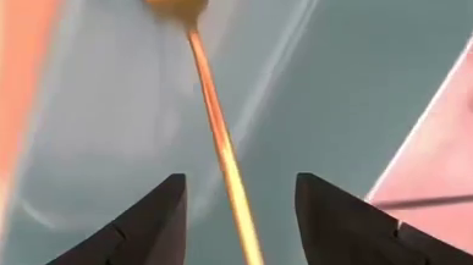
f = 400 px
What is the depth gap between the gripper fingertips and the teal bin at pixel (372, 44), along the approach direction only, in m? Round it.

0.08 m.

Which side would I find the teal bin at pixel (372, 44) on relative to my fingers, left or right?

Right.

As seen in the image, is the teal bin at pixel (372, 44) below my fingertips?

No.

